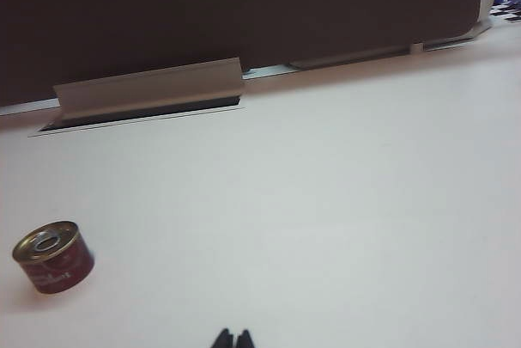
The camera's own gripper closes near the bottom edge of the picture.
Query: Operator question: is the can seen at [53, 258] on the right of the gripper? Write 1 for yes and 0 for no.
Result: 0
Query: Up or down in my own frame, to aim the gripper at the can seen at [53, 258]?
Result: down
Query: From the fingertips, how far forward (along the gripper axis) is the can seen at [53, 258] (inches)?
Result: 7.0 in
